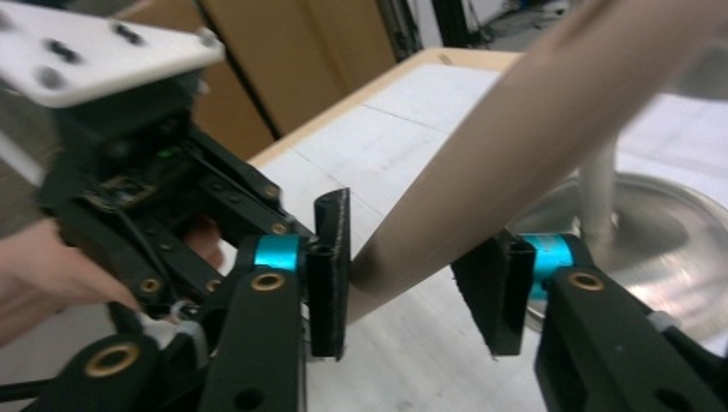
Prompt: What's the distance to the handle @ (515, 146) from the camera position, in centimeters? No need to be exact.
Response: About 7 centimeters

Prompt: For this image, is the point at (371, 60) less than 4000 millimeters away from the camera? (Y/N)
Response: Y

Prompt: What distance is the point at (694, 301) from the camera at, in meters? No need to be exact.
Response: About 0.19 meters

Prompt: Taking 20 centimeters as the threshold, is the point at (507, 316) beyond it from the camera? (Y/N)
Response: N

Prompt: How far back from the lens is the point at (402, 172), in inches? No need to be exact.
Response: About 16 inches

